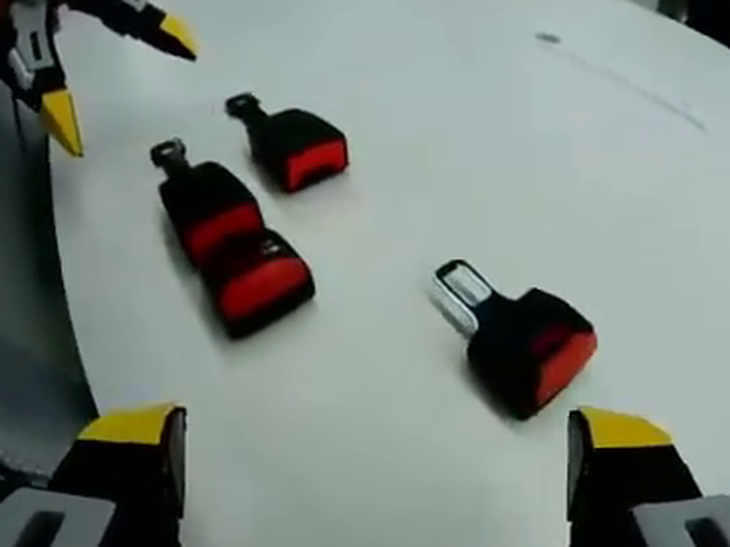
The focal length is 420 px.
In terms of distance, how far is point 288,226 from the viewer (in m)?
0.264

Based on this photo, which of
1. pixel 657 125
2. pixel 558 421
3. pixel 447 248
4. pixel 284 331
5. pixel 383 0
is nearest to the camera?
pixel 558 421

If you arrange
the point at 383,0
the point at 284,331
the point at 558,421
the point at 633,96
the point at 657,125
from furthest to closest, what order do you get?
1. the point at 383,0
2. the point at 633,96
3. the point at 657,125
4. the point at 284,331
5. the point at 558,421

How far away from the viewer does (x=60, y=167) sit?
31.5cm

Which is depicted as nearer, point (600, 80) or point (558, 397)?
point (558, 397)

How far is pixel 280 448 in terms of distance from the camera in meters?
0.177

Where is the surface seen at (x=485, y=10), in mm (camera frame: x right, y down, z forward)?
(204, -428, 576)

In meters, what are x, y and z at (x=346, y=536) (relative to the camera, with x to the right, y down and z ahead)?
(-0.007, 0.112, 0.153)

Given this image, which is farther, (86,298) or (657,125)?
(657,125)

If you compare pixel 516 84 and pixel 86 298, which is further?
pixel 516 84

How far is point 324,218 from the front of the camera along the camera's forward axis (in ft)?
0.881

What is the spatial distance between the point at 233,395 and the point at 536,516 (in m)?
0.152

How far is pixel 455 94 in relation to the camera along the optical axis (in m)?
0.374

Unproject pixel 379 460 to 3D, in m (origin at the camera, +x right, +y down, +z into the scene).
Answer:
(0.007, 0.084, 0.175)

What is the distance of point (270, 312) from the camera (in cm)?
21.0

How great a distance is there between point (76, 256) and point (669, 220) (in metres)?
0.439

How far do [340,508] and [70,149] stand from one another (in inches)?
11.11

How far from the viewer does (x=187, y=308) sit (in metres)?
0.224

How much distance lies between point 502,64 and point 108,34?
699 mm

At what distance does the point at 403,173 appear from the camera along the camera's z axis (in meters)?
0.296

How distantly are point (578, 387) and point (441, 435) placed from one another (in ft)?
0.246

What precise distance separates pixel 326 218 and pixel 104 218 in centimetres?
17.1

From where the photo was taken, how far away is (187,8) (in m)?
0.637
